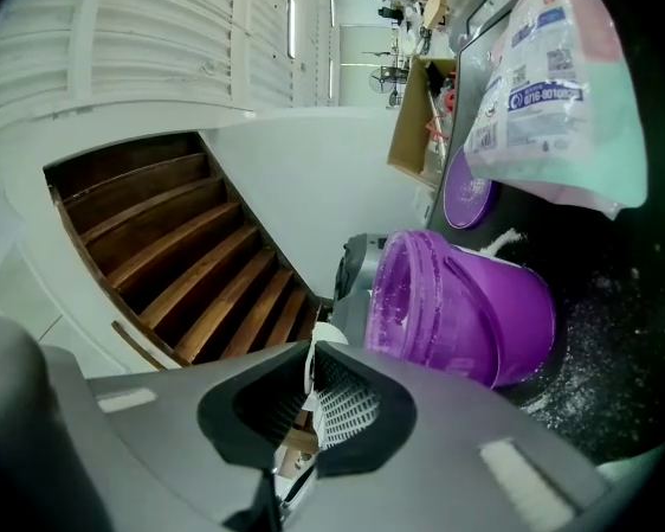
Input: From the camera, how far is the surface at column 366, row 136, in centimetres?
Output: From the viewpoint of this photo, the surface at column 366, row 136 is 108.1 centimetres away.
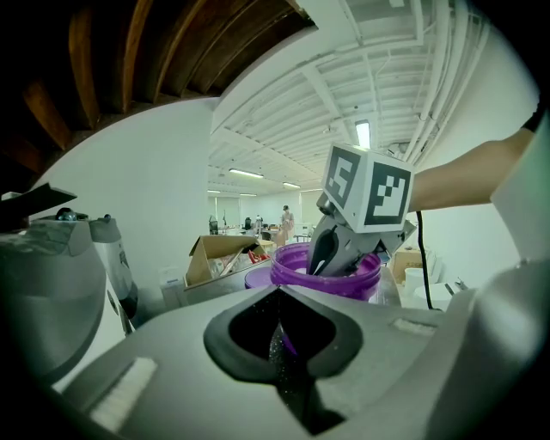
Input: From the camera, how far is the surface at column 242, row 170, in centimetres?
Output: From the viewpoint of this photo, the surface at column 242, row 170 is 337.7 centimetres away.
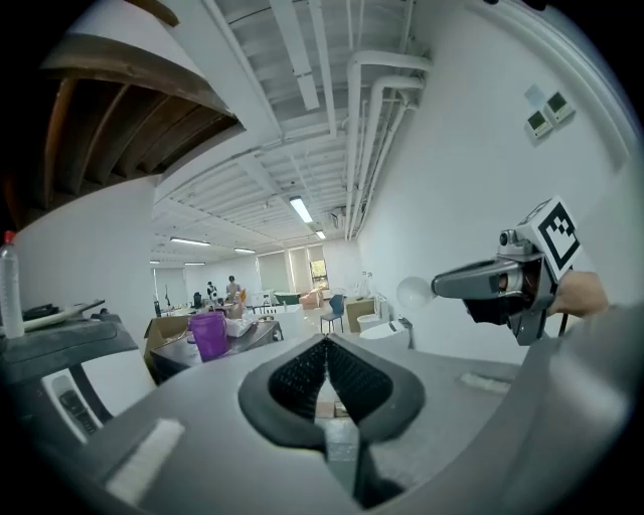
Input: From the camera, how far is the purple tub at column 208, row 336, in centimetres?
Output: From the viewpoint of this photo, the purple tub at column 208, row 336 is 49.3 centimetres away.
